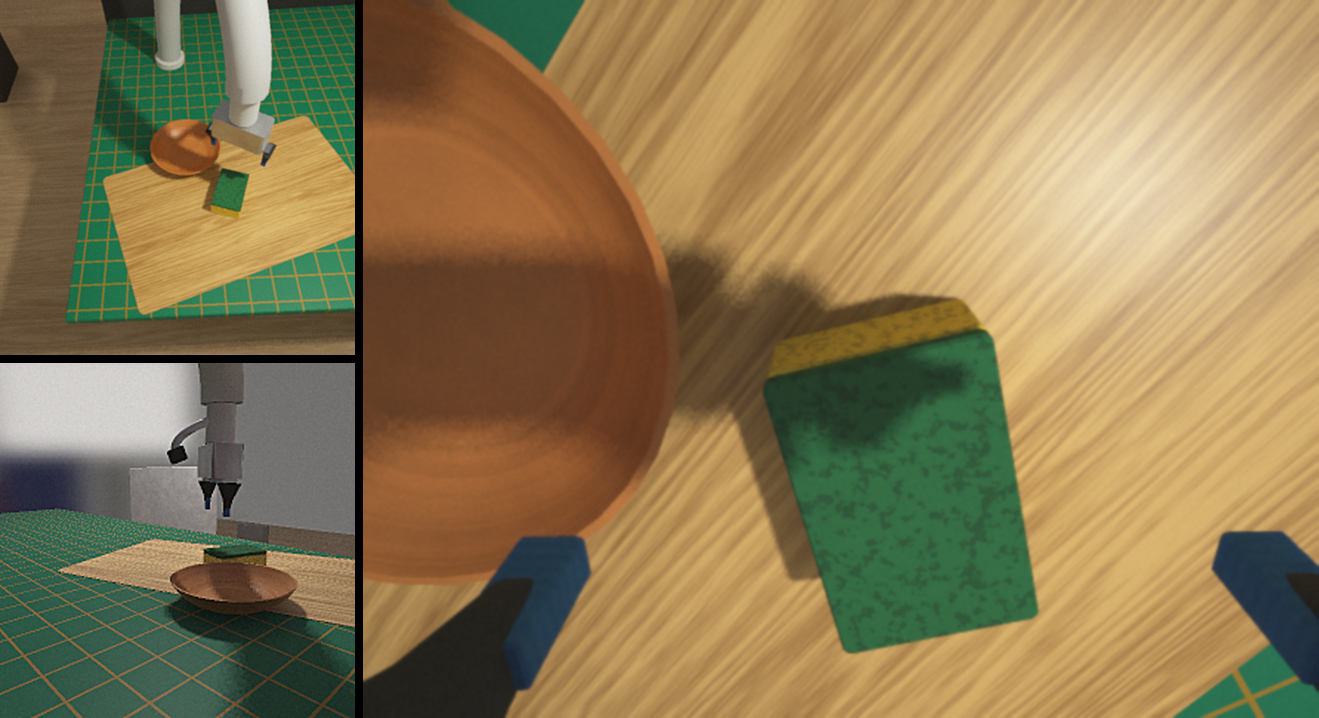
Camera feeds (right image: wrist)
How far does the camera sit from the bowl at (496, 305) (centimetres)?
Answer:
19 centimetres
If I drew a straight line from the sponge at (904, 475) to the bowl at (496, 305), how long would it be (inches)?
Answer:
5 inches
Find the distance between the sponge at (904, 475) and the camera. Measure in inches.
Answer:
7 inches
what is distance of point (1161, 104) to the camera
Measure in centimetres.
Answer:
18 centimetres
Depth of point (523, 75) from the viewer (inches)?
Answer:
6 inches
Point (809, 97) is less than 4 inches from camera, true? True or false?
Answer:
false
